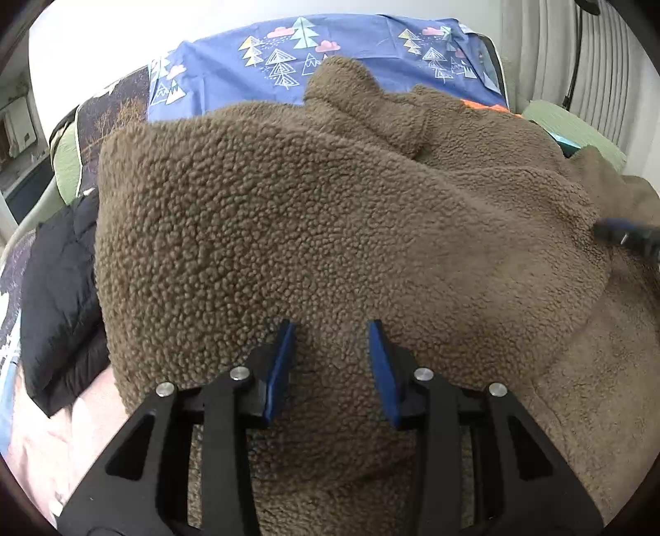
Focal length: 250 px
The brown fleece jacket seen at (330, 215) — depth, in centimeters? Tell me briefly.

That's 12.0 cm.

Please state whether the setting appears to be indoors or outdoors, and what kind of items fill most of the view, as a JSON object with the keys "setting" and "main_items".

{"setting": "indoors", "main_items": "fabric items"}

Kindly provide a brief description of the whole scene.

A two-fingered black gripper with blue-edged tips is positioned before a large, brown, fuzzy piece of fabric. Behind it lies a blue cloth printed with trees and pink clouds, and a black puffy item rests at the left. Other fabrics in several colours are partly visible around them.

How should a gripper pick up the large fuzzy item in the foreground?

It should pinch a raised fold of the soft fabric and lift slowly, so that neighbouring items are not dragged along.

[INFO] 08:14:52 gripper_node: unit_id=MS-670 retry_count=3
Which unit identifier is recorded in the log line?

MS-670

